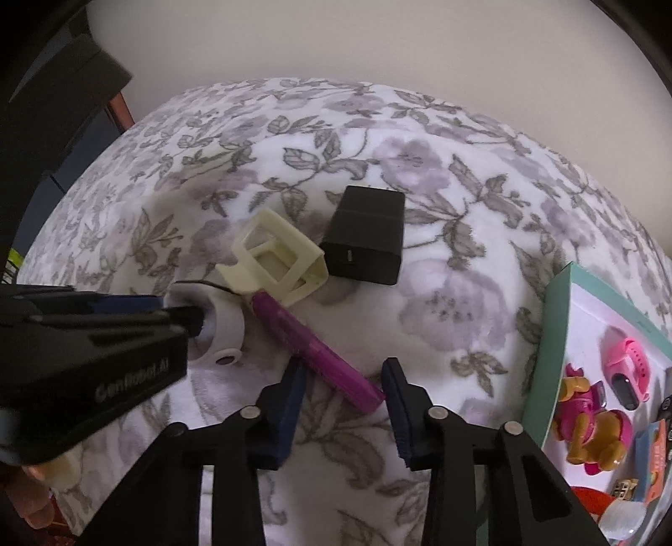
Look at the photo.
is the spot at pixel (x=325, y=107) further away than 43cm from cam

No

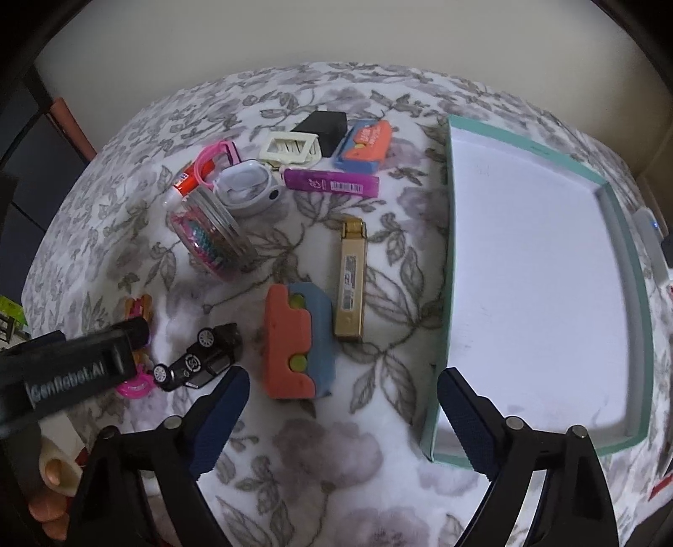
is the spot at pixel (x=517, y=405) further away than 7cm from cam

Yes

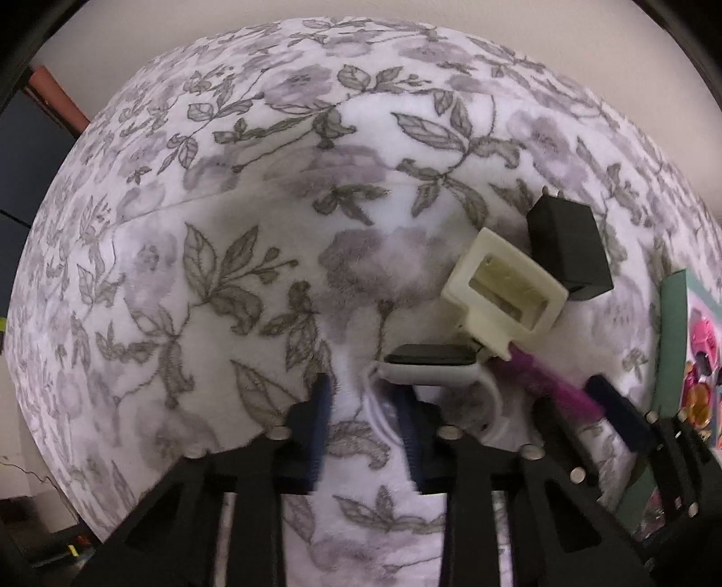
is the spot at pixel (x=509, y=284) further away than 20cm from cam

No

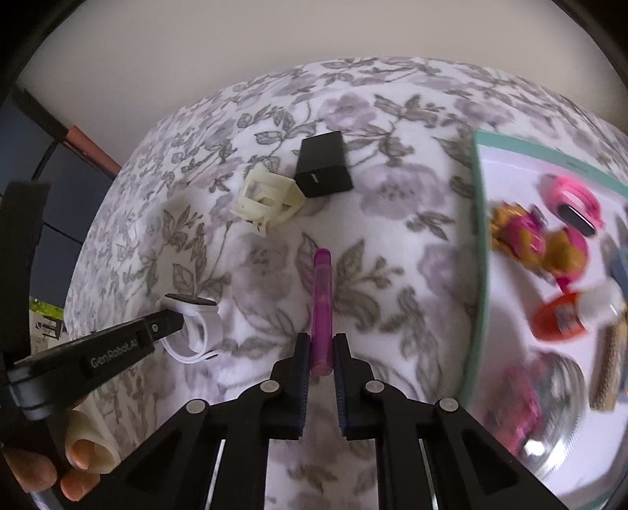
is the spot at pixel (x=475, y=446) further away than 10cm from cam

No

